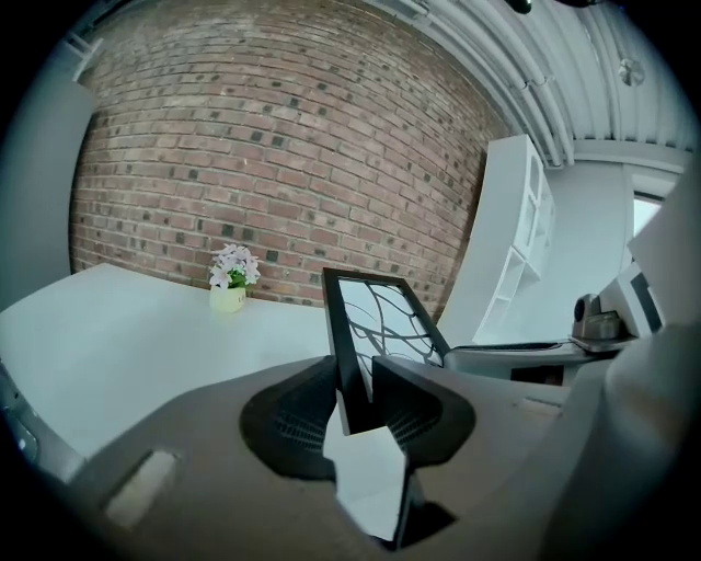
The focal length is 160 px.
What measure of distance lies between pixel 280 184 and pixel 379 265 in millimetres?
510

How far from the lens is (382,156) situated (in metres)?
0.579

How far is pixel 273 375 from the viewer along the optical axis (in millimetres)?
67

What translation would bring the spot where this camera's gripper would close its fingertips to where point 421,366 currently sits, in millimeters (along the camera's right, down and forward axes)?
(28, -6, -32)

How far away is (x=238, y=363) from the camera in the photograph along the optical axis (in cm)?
28.8

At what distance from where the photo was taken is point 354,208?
0.615 m

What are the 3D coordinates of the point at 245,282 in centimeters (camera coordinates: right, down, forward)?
(-30.3, 1.3, 42.1)

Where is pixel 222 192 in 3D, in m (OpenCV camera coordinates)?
(-0.445, -0.293, 0.442)

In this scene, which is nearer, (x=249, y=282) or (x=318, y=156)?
(x=249, y=282)

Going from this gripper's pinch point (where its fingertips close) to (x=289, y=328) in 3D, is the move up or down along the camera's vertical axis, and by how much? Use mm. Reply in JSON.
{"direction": "down", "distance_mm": 100}

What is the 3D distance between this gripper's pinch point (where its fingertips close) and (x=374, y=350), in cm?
1.3

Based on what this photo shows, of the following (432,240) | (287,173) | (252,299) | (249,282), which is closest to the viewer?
(249,282)

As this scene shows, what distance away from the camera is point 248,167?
44.5cm

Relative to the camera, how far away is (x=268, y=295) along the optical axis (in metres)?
0.606

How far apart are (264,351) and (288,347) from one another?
0.203ft

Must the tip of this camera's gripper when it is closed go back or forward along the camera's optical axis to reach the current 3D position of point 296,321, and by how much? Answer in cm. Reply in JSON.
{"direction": "forward", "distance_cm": 40.6}

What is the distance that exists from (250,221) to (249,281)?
0.228m

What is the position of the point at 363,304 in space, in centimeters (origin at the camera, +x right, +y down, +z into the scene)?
(0.9, 2.3, 14.4)

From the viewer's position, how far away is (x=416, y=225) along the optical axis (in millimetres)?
730

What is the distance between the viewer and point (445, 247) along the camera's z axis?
0.833 metres

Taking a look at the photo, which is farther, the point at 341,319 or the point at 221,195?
the point at 221,195

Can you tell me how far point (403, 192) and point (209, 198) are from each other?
75.7 cm

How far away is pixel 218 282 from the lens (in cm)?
36.8

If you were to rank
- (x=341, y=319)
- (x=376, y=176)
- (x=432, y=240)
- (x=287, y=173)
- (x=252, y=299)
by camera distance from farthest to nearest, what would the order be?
(x=432, y=240), (x=376, y=176), (x=252, y=299), (x=287, y=173), (x=341, y=319)

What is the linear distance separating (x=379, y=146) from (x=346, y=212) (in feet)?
1.028

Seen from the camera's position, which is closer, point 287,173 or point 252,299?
point 287,173

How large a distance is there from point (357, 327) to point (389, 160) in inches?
28.25
